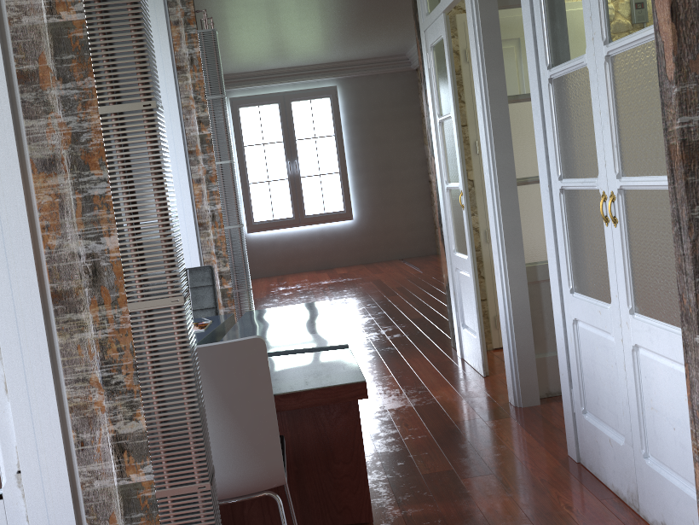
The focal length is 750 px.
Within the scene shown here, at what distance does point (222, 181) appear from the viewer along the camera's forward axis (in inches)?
181

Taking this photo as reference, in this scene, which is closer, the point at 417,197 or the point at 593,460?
the point at 593,460

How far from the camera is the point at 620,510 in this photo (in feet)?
8.97

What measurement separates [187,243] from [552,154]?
2465 mm

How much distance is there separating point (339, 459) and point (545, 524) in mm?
768

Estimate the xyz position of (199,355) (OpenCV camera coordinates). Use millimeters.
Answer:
(-381, 236, 1930)

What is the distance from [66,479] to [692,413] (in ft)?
4.43

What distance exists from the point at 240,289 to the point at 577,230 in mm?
2369

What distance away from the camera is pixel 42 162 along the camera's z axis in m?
1.51

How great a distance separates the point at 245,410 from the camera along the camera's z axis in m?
2.00

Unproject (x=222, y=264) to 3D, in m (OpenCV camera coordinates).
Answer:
(-0.78, 0.01, 4.67)

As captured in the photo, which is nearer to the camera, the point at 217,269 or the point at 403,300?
the point at 217,269

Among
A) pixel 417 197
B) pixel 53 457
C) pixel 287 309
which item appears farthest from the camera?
pixel 417 197

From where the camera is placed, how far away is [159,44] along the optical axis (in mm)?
4504

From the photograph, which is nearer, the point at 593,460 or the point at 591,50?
the point at 591,50

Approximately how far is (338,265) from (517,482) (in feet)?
27.5

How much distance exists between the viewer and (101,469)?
1.59 m

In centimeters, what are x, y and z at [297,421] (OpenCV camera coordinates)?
(-19, 59, 284)

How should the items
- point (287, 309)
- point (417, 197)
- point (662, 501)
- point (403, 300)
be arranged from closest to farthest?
point (662, 501) < point (287, 309) < point (403, 300) < point (417, 197)

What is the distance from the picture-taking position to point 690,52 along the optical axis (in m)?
1.53

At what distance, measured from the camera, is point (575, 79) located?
8.89 feet

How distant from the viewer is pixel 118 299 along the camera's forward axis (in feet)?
5.10

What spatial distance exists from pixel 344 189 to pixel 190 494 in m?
9.69
